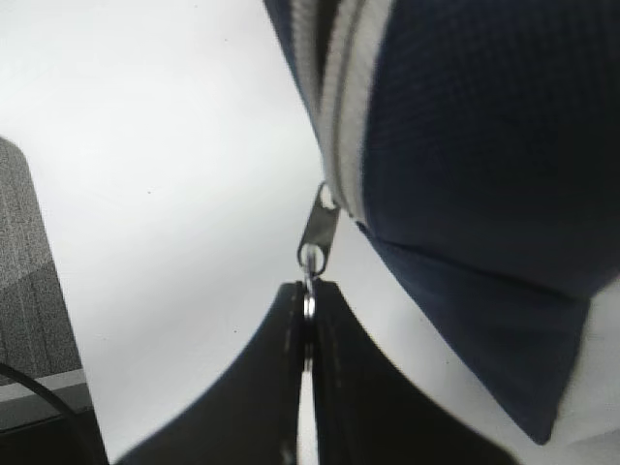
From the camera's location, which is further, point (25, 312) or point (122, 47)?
point (25, 312)

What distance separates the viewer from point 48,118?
31.4 cm

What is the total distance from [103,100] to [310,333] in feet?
0.883

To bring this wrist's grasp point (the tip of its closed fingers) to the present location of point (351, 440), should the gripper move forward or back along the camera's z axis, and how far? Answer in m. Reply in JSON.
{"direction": "back", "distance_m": 0.062}

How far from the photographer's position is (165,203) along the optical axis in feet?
0.867

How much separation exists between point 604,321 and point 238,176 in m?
0.184

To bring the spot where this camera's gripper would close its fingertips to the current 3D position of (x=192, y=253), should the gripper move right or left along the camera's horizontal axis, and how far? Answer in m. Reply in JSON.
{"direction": "left", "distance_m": 0.061}

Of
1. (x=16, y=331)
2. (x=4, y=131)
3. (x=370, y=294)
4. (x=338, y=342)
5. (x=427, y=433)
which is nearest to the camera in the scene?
(x=427, y=433)

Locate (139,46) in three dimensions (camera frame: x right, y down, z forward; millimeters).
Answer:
(-118, -115, 327)

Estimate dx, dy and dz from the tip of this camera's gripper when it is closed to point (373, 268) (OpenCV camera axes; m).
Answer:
(0.030, 0.000, 0.100)

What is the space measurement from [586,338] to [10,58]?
0.402 m

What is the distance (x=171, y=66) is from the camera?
1.022 feet

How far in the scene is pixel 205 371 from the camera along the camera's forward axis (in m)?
0.218

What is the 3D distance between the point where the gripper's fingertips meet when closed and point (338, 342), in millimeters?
34

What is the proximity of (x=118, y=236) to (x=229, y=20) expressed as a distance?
0.161m

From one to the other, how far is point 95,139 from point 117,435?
175mm

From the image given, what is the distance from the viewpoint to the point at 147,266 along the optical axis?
0.817 feet

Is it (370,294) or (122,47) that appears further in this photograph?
(122,47)

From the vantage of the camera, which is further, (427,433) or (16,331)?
(16,331)

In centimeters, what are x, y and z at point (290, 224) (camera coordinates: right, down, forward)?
(-1.1, 0.5, 24.2)

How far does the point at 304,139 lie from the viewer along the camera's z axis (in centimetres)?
26.3

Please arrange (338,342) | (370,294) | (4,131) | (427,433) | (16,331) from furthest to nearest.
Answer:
(16,331) → (4,131) → (370,294) → (338,342) → (427,433)

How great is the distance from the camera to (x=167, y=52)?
0.318 metres

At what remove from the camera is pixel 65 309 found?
0.822 ft

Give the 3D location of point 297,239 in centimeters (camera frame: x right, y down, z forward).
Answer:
(-0.7, 1.2, 23.7)

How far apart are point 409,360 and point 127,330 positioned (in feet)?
0.448

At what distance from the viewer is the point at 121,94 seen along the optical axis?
1.017 ft
